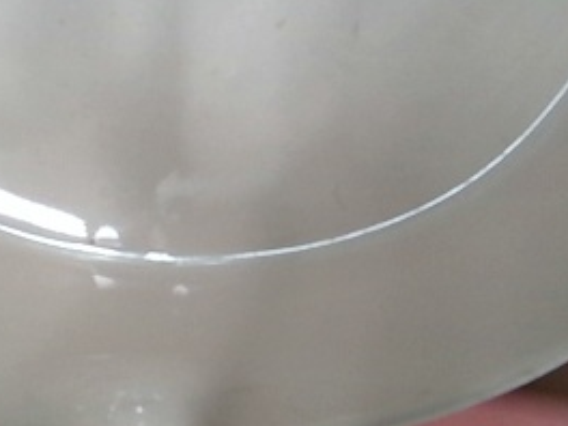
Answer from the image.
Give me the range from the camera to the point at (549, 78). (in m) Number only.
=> 0.189
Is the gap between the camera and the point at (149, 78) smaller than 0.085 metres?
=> No.
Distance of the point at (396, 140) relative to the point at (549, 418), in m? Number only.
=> 0.259
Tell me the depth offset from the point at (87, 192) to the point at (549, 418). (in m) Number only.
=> 0.210
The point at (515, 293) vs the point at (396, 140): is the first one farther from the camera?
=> No.
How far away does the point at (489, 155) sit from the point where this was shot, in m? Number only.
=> 0.193
